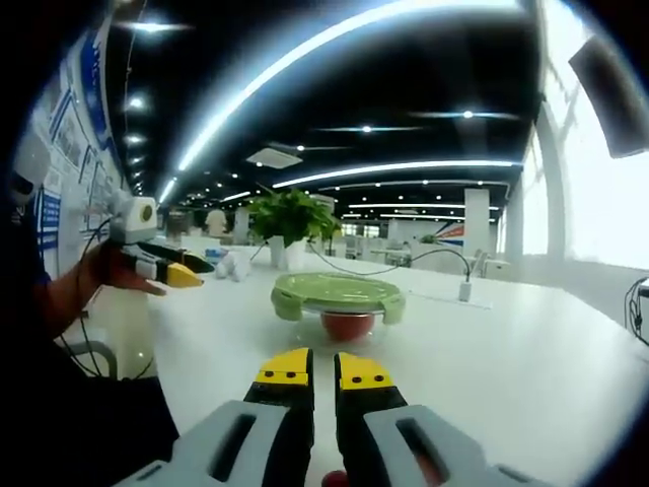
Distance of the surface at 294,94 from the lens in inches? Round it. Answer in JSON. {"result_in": 96}
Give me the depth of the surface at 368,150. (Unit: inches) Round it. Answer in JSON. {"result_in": 154}
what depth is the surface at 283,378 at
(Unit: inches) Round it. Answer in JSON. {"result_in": 3}
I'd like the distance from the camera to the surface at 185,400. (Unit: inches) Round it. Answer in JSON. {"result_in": 4}
